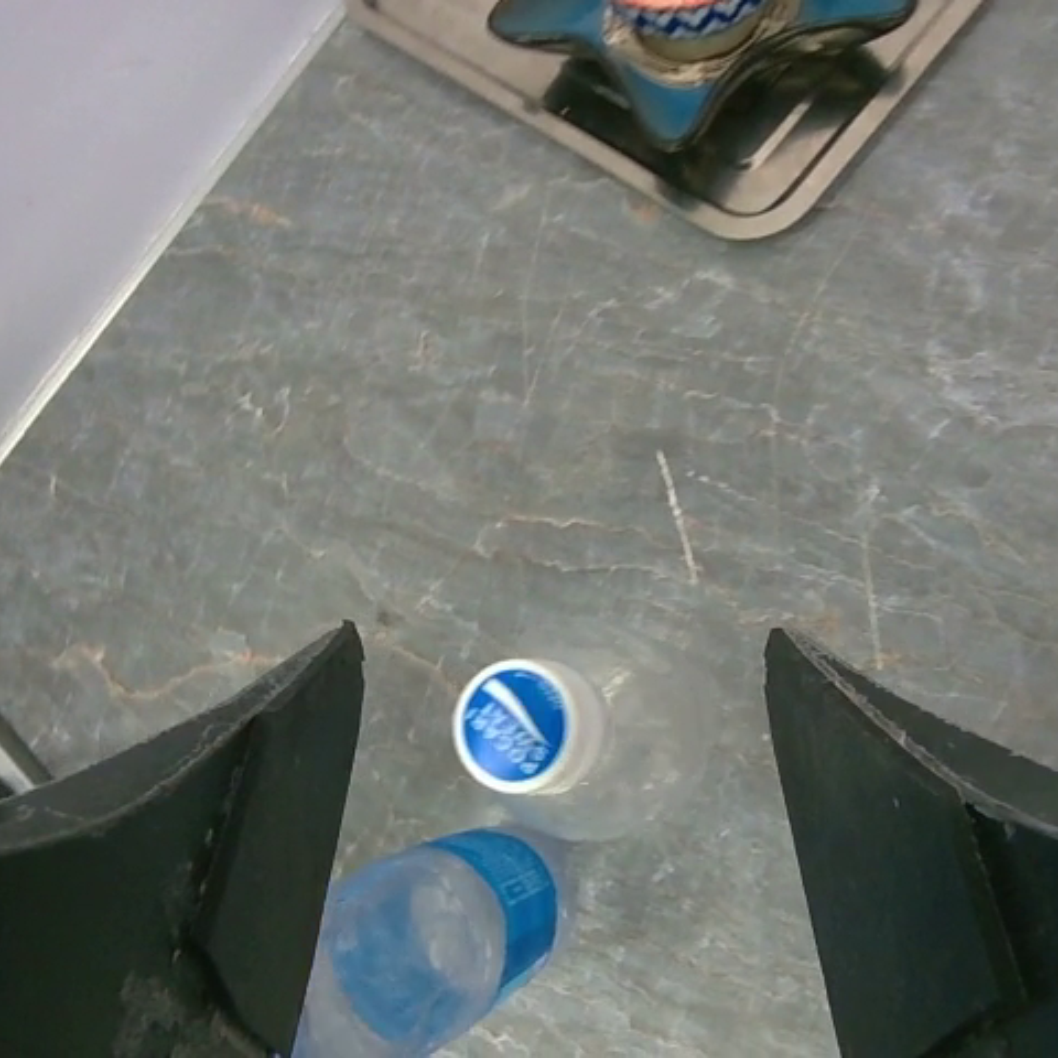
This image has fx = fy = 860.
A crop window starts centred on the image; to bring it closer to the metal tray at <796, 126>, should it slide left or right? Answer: Right
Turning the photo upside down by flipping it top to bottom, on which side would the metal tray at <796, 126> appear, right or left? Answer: Right
